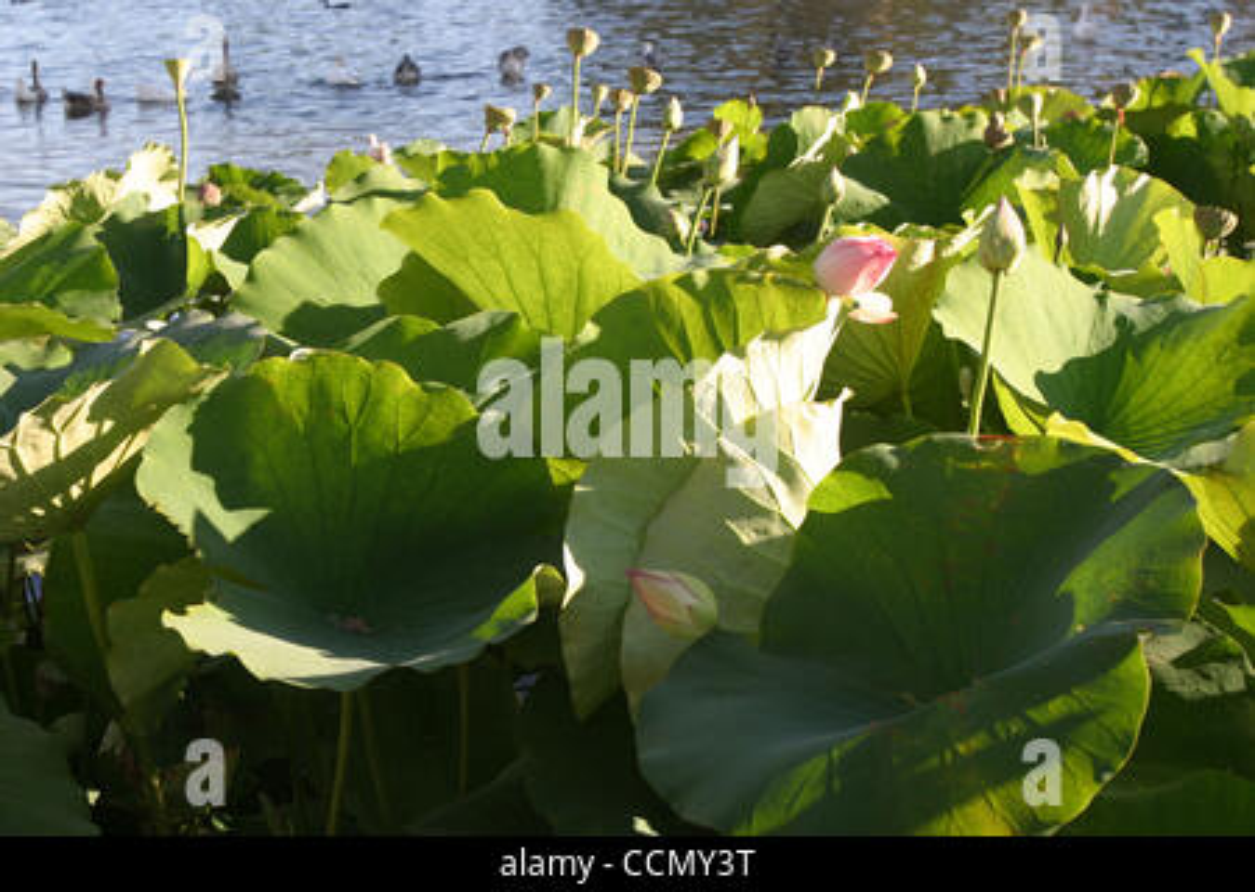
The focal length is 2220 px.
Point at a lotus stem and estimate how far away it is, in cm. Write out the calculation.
Pixel: (985, 360)
Opposite edges: (974, 436), (999, 271)
Size in pixels = sqrt((999 - 974)**2 + (436 - 271)**2) = 167 px
True size ~ 17.1 cm
Depth = focal length * true size / size in pixels = 2220 * 17.1 / 167 = 227.3 cm
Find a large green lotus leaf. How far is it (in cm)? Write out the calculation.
Pixel: (932, 648)
Opposite edges: (665, 798), (1189, 503)
Size in pixels = sqrt((1189 - 665)**2 + (798 - 503)**2) = 601 px
True size ~ 55.5 cm
Depth = focal length * true size / size in pixels = 2220 * 55.5 / 601 = 205.0 cm
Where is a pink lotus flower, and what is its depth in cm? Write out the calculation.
Pixel: (857, 277)
Opposite edges: (838, 241), (885, 321)
Size in pixels = sqrt((885 - 838)**2 + (321 - 241)**2) = 93 px
True size ~ 9.4 cm
Depth = focal length * true size / size in pixels = 2220 * 9.4 / 93 = 224.4 cm
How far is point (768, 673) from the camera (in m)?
2.048
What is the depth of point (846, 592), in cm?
209.0
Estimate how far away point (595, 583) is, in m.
2.084
